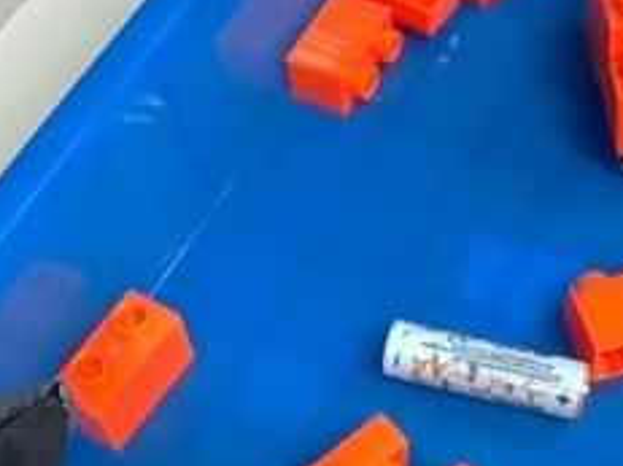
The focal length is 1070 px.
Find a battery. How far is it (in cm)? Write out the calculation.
Location: (484, 370)
Edges: (383, 347), (588, 393)
Size in the image = sqrt((588 - 383)**2 + (393 - 347)**2) = 210 px
Physical size ~ 4.5 cm
Depth = focal length * physical size / size in the image = 1070 * 4.5 / 210 = 22.9 cm
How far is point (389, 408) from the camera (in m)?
0.242
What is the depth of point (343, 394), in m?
0.245
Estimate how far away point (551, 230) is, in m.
0.265
